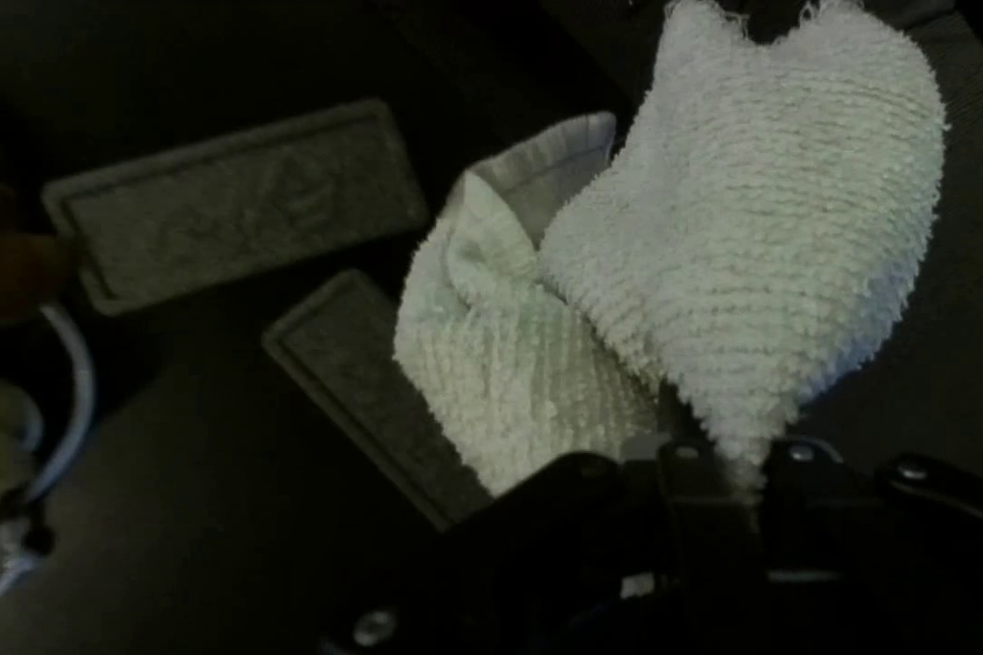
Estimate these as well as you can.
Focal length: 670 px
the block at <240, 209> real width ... 5.5 centimetres
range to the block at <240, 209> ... 26.8 centimetres
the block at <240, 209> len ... 12.9 centimetres
